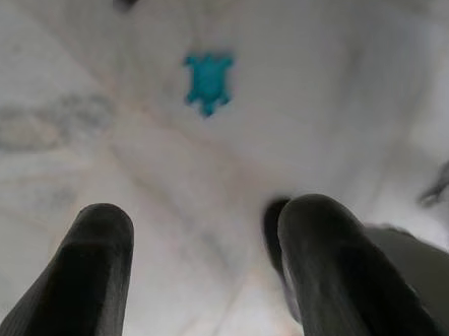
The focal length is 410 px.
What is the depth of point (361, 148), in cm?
59.9
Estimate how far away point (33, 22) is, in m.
0.65
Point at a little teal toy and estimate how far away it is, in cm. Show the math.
Pixel: (209, 81)
Edges: (208, 52), (208, 116)
Apparent span = 116 − 52 = 64 px
True span ≈ 9.2 cm
Distance = focal length × true span / apparent span = 410 × 9.2 / 64 = 58.9 cm
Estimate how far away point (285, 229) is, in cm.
10.3
